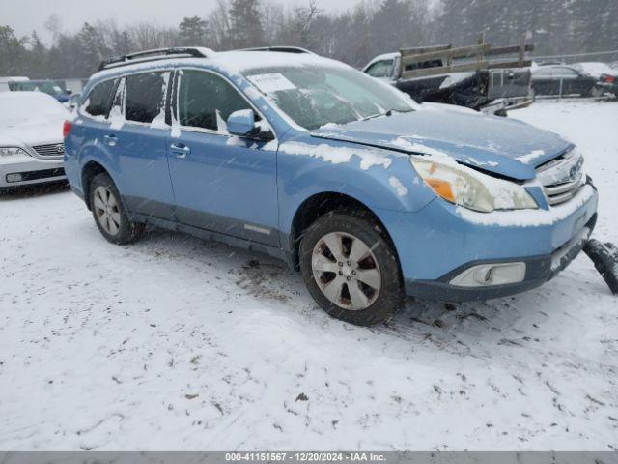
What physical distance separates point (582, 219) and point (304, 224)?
6.10 ft

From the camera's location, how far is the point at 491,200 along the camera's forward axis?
261cm

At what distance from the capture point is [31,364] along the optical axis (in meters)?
3.05

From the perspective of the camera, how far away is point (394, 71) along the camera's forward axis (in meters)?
10.1

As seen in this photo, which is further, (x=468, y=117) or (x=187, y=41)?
(x=187, y=41)

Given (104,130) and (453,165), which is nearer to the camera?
(453,165)

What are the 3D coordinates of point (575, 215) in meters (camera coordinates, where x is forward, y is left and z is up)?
(2.89, -1.66, 0.11)

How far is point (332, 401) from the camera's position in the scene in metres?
2.55

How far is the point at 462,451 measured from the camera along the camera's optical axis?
2201 mm

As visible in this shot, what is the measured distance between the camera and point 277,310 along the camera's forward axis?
3.52 meters

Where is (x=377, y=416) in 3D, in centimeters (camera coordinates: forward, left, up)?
(244, -36, -97)

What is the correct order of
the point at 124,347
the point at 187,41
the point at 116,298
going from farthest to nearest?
the point at 187,41, the point at 116,298, the point at 124,347

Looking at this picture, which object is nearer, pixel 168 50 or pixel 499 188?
pixel 499 188

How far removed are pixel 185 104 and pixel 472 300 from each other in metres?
2.80

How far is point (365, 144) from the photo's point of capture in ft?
9.72

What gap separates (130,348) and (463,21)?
67652 mm

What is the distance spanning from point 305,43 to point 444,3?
2625 centimetres

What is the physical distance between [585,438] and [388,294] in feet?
4.10

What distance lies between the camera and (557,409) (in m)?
2.42

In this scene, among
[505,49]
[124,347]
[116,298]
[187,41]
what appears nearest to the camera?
[124,347]

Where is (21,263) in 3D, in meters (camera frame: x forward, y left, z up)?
(4.85, 3.00, -0.33)

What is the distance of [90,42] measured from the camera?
69.9m

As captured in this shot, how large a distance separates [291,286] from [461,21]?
6666 cm
